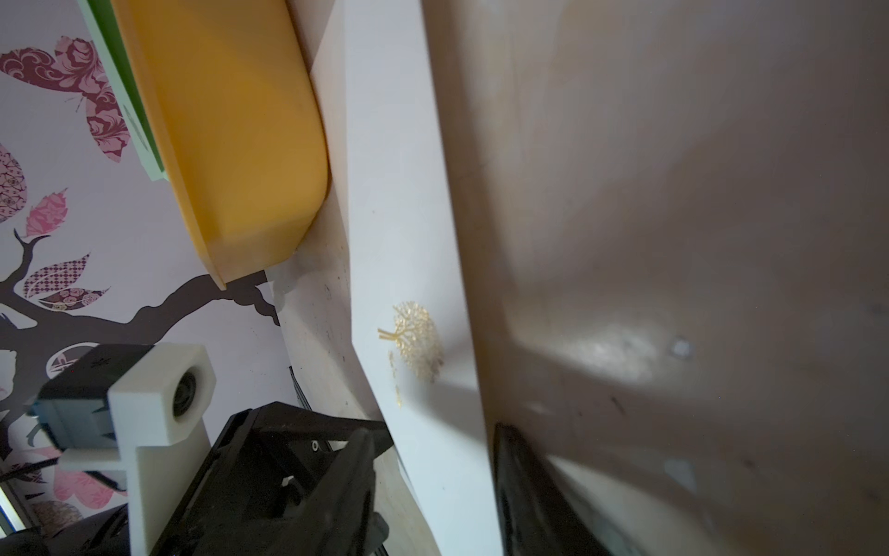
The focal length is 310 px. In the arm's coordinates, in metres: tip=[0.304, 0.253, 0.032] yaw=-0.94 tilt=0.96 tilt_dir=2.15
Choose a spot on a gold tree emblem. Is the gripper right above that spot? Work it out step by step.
Gold tree emblem: pixel (416, 339)
Where the gripper would land: (475, 418)
Offset right in the image ≈ -0.033 m
Offset up in the image ≈ 0.011 m
Image right, in the arm's axes = (cos(yaw), sin(yaw)) = (cos(-0.94), sin(-0.94)) = (0.590, -0.808)
Image up, in the arm's axes = (-sin(yaw), cos(yaw)) = (0.808, 0.590)
Move = offset right × image right + offset up × image up = -0.033 × (0.590, -0.808) + 0.011 × (0.808, 0.590) = (-0.011, 0.033) m
New position = tip + move = (0.304, 0.253) + (-0.011, 0.033) = (0.293, 0.286) m
Length of the move = √((-0.011)² + 0.033²) = 0.035 m
Lined up (within 0.02 m)? 0.035 ≥ 0.02, so no
